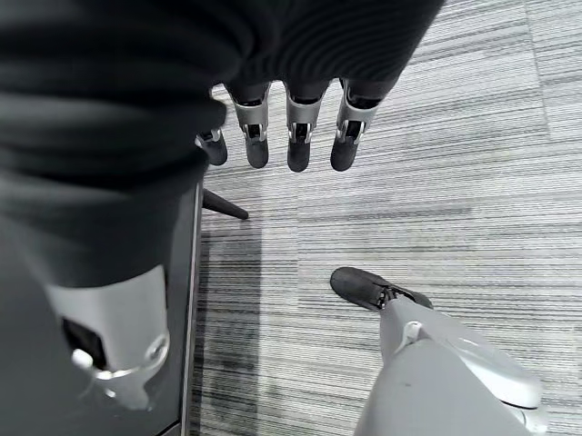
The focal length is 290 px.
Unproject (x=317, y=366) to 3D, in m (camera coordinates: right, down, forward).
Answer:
(0.080, 0.267, 0.571)

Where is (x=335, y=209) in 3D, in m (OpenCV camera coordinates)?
(0.122, -0.047, 0.608)

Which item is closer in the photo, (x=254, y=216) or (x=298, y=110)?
(x=298, y=110)

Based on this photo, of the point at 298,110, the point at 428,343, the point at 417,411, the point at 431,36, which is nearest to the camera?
the point at 417,411

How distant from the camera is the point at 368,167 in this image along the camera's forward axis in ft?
1.959

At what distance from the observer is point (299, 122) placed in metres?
0.157

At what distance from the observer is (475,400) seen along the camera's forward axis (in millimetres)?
134

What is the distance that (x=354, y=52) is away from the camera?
7.4 centimetres

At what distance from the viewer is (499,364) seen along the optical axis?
0.676 feet

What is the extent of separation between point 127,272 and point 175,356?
14.18 inches

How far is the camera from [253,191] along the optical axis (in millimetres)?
681

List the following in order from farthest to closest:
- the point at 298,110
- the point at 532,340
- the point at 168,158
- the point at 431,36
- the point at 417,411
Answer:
the point at 431,36
the point at 532,340
the point at 298,110
the point at 417,411
the point at 168,158

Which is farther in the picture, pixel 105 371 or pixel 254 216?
pixel 254 216

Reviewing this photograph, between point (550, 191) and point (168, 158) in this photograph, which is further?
point (550, 191)

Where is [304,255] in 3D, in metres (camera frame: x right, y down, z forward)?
(0.057, 0.052, 0.615)

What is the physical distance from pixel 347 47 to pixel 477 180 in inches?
22.67

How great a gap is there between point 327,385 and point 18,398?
483 mm

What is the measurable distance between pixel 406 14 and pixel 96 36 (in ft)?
0.202

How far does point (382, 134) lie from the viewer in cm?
59.7

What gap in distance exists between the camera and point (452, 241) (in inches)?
20.76

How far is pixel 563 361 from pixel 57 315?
68.6 centimetres

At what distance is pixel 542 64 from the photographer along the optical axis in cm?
51.9

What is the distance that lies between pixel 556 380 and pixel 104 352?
0.648m
